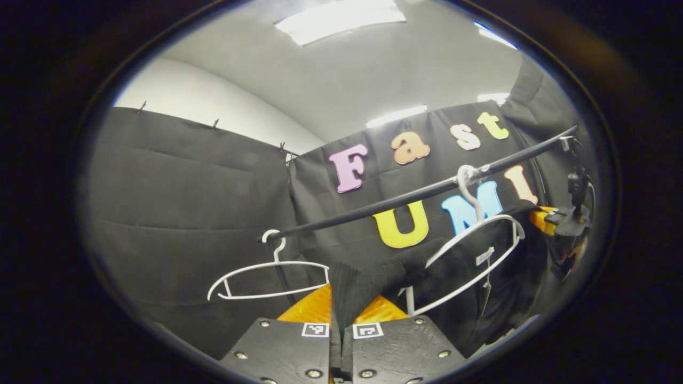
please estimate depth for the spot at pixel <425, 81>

about 5.9 feet

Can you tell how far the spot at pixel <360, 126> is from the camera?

about 9.8 feet

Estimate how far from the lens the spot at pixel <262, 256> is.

about 2.7 feet

